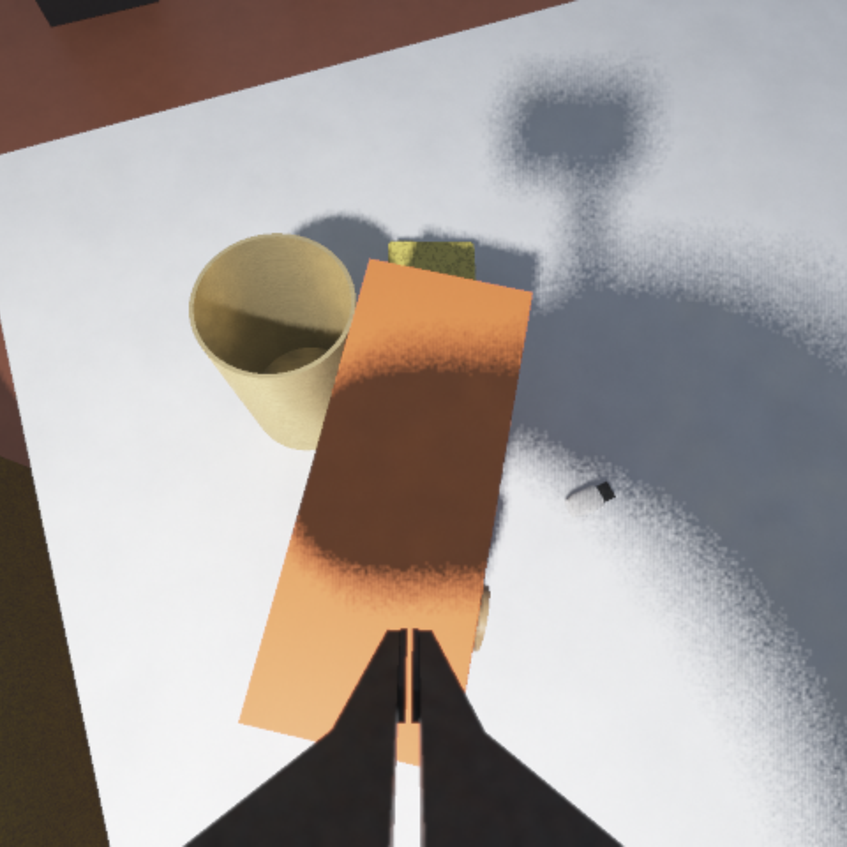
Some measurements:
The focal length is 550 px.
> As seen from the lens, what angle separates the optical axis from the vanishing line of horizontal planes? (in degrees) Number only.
71
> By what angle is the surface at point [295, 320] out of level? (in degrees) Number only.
90
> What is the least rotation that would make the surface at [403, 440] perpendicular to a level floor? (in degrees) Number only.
90
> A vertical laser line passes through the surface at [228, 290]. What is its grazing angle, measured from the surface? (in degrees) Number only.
0
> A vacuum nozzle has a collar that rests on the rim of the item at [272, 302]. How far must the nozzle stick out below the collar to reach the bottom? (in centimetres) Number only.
12.7
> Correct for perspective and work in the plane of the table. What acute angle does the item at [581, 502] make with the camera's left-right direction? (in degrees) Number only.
25
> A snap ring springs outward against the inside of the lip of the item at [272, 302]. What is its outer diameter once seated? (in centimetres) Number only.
7.8
